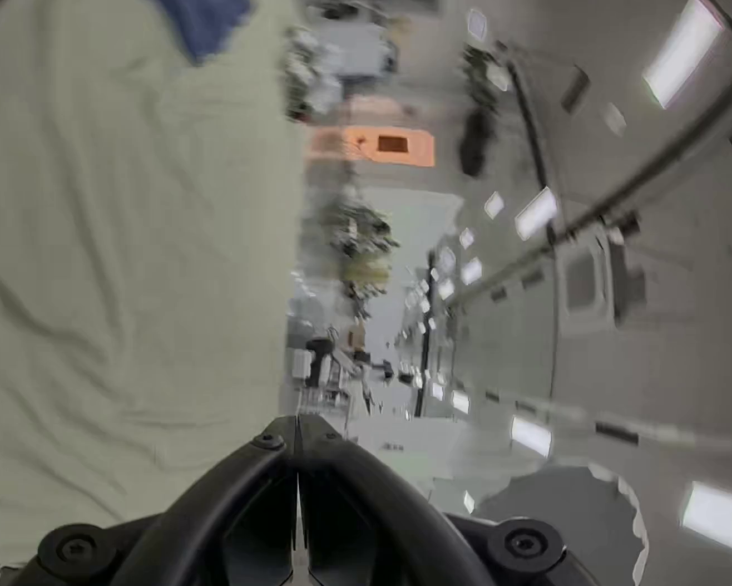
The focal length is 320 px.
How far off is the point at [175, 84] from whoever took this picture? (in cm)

About 32.4 cm.

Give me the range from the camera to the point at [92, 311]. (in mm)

About 246 mm.

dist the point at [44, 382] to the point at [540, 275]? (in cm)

About 808.7 cm.

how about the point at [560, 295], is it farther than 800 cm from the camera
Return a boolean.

False

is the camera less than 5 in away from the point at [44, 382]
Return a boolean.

False

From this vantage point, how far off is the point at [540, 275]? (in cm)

About 690.5 cm.

